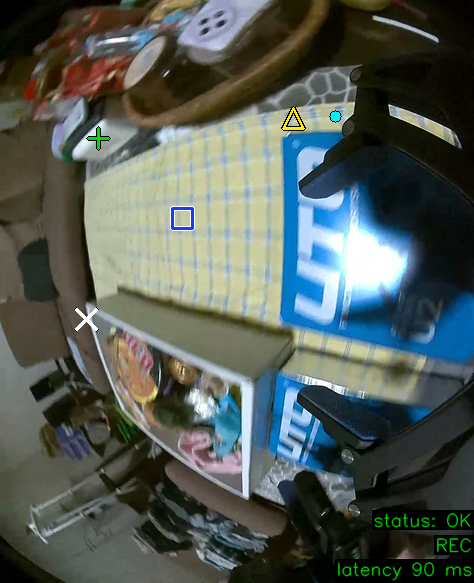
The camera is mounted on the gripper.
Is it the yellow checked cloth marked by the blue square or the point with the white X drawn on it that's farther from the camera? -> the point with the white X drawn on it
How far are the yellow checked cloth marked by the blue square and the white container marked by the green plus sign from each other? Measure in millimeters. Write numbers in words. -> two hundred twenty-seven millimetres
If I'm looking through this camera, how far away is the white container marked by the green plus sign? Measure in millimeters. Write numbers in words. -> two hundred sixty-six millimetres
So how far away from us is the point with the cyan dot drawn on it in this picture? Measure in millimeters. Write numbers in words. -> one hundred fifty-eight millimetres
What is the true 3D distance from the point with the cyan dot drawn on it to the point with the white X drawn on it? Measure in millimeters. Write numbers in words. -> one thousand two hundred thirty-two millimetres
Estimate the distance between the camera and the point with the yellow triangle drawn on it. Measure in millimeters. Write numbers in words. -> one hundred eighty-one millimetres
